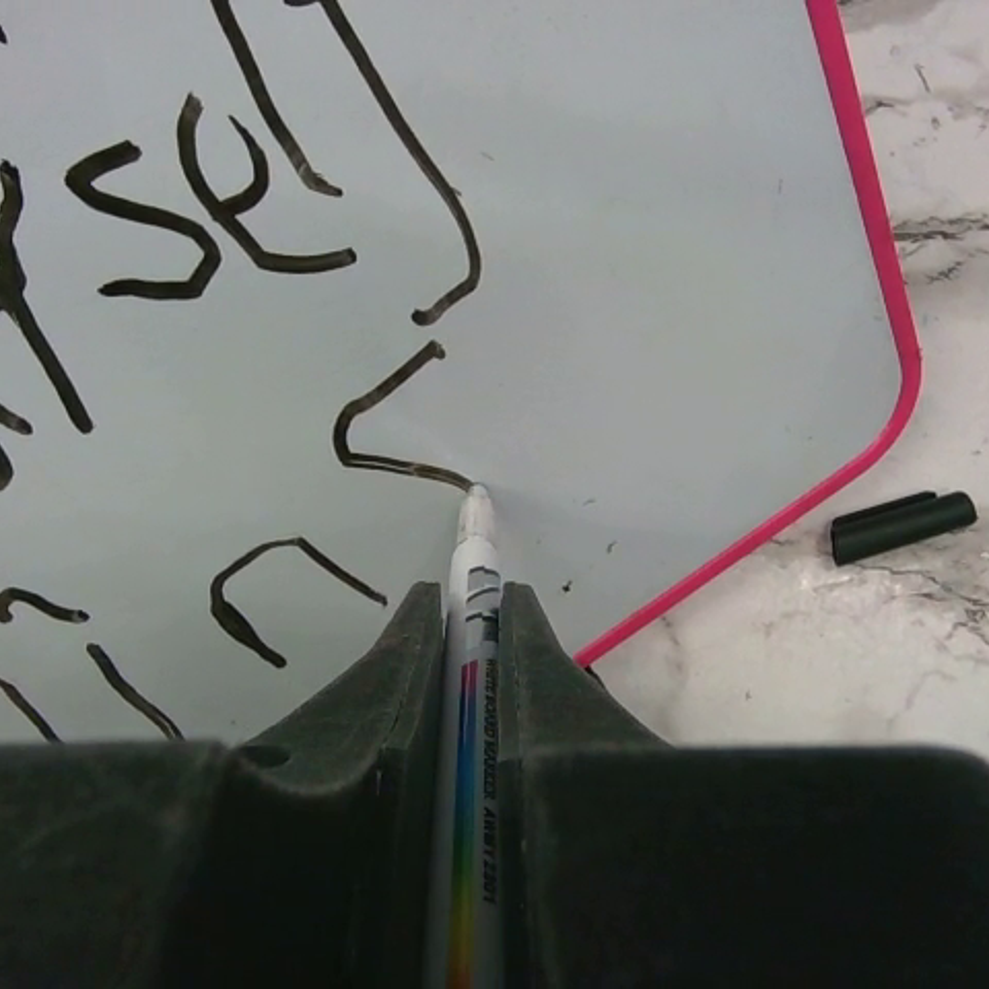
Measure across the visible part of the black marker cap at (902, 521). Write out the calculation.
True span ≈ 4.2 cm
Endpoints: (830, 544), (970, 500)
Span in pixels = √((970 - 830)² + (544 - 500)²) = 147 px
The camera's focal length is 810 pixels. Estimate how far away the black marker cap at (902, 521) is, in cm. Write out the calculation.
Distance = focal length × true span / span in pixels = 810 × 4.2 / 147 = 23.1 cm
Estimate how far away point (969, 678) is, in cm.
23.3
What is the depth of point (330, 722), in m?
0.084
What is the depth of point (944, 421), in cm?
24.8
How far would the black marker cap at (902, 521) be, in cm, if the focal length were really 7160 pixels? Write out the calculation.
Distance = focal length × true span / span in pixels = 7160 × 4.2 / 147 = 204.6 cm
